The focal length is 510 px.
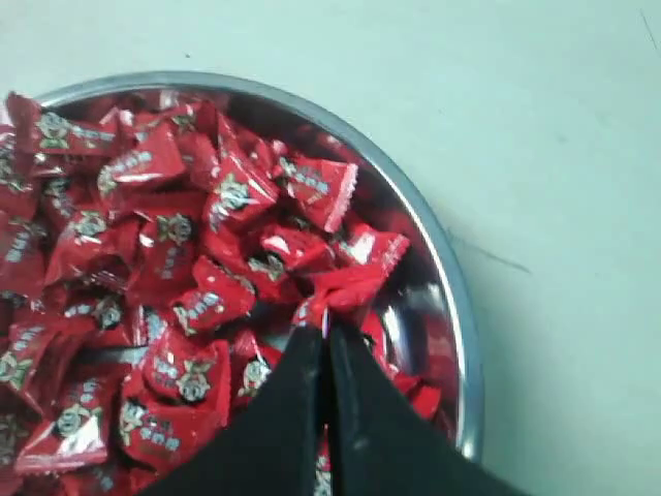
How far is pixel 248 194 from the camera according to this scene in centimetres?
19.7

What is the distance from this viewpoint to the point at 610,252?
22.8 cm

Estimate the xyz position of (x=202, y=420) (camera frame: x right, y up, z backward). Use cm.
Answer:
(-4.6, -7.0, -18.6)

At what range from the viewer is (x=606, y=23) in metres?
0.282

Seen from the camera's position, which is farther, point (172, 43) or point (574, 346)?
point (172, 43)

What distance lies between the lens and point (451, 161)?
0.810ft

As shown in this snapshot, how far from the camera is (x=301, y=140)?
22.3cm

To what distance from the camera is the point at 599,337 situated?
21.3 centimetres

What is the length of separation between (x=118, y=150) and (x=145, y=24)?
111 millimetres

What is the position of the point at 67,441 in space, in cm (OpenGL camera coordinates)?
(-9.0, -7.4, -17.7)

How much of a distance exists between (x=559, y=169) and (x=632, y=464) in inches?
5.03

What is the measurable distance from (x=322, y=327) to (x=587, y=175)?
18.7cm

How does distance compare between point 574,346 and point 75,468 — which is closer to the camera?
point 75,468

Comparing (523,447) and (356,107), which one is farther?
(356,107)

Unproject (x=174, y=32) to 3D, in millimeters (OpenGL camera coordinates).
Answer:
(-84, 106, -280)

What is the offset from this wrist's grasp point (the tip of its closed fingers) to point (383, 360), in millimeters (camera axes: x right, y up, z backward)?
(22, -19, -76)

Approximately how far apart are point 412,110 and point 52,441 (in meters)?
0.209

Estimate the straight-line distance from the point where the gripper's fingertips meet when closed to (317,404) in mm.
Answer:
32

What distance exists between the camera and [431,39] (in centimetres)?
27.8

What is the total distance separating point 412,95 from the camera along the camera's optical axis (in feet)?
0.862

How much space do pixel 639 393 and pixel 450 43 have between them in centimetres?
18.9

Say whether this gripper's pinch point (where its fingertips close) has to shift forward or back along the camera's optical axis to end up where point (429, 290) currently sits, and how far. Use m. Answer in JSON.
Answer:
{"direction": "forward", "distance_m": 0.073}

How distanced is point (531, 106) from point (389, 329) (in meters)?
0.138

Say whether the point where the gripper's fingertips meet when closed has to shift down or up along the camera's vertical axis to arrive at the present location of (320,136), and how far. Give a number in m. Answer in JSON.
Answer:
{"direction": "up", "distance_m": 0.070}

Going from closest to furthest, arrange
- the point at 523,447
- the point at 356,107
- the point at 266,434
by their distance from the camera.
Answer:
1. the point at 266,434
2. the point at 523,447
3. the point at 356,107

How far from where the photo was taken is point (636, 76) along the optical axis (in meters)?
0.267

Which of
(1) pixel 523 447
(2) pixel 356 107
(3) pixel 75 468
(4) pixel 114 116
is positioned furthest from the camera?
(2) pixel 356 107
